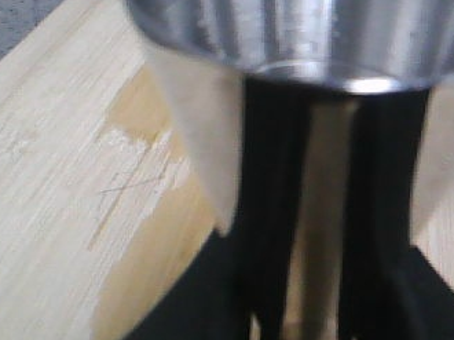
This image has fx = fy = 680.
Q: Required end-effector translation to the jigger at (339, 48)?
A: right 0.005 m / up 0.037 m / forward 0.004 m
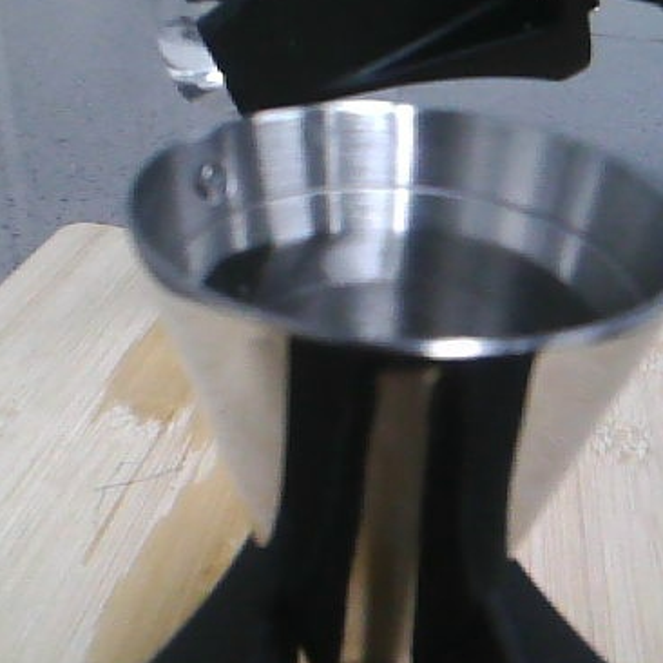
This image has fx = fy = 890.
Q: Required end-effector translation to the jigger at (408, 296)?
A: right 0.003 m / up 0.044 m / back 0.014 m
